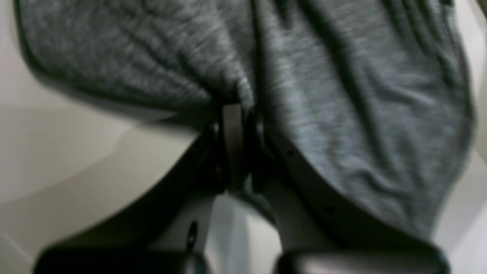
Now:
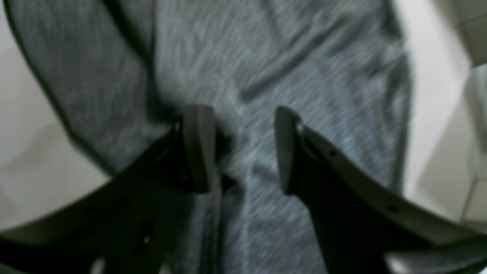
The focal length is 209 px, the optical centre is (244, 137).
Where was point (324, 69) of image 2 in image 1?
out of view
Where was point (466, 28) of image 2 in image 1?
out of view
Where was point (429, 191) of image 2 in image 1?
[479, 147]
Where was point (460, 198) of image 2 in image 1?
out of view
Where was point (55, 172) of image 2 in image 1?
[37, 107]
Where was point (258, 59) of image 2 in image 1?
out of view
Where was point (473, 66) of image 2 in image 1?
out of view
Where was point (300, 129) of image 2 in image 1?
on the gripper
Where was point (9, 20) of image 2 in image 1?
out of view
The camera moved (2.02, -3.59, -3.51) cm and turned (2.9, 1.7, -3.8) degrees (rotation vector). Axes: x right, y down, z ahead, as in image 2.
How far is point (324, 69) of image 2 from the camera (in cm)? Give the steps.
In image 1: out of view, so can't triangulate
Estimated depth ≈ 22.9 cm
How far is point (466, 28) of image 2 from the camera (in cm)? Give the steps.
In image 1: out of view, so can't triangulate
Estimated depth ≈ 42.9 cm
